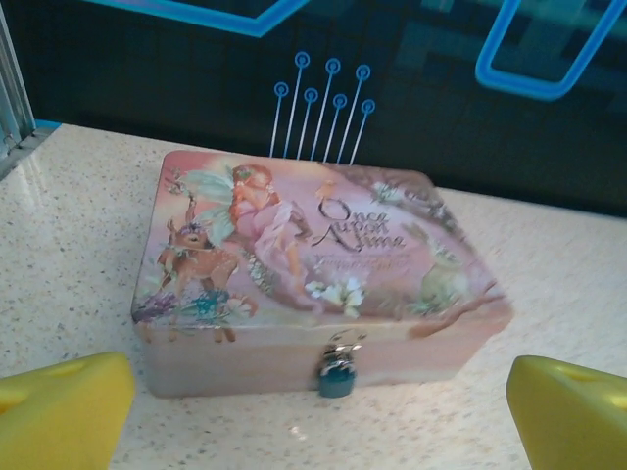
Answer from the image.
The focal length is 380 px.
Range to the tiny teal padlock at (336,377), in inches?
9.7
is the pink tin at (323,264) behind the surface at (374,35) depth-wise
No.
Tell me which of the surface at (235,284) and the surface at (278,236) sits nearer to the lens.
surface at (235,284)
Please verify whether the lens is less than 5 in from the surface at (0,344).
No.
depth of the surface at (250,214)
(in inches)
11.0
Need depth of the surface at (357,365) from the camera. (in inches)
10.2
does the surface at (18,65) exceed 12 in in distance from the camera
Yes.
